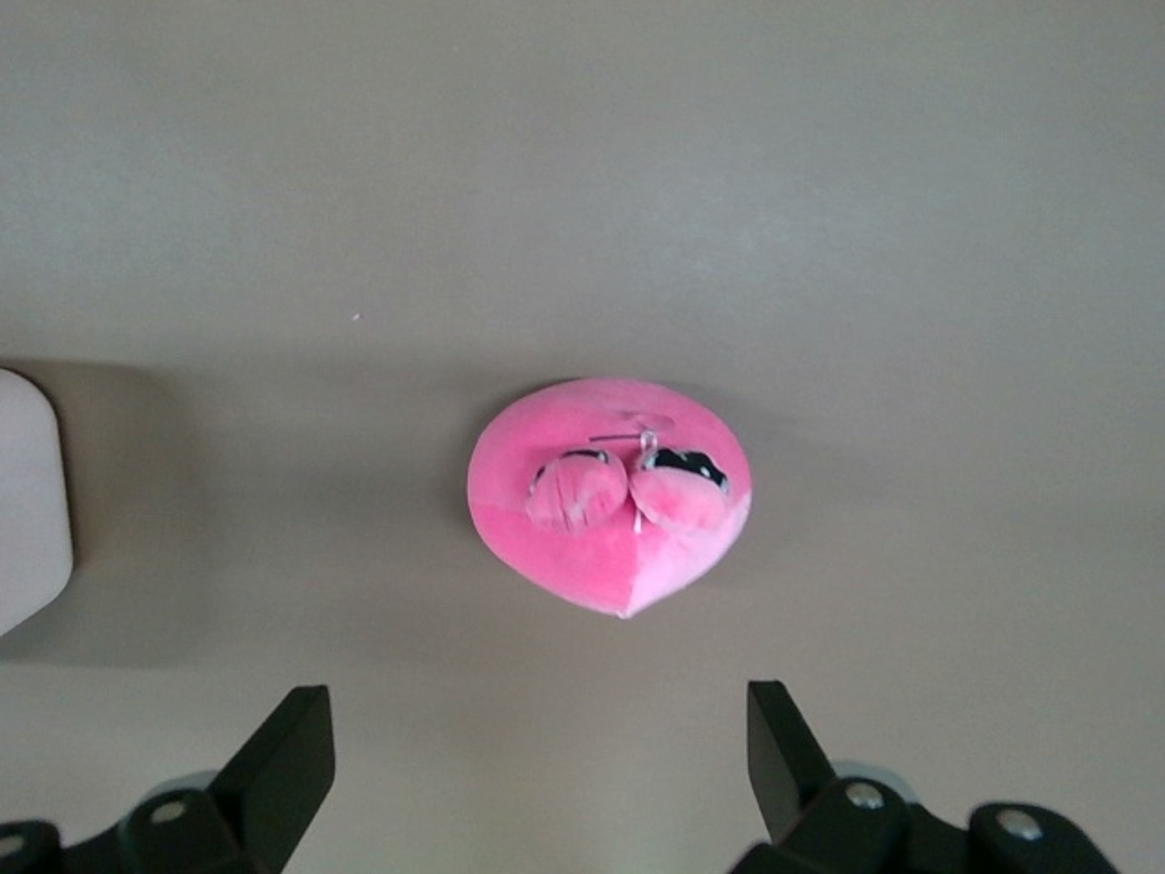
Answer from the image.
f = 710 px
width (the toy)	0.176 metres.
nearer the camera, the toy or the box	The toy.
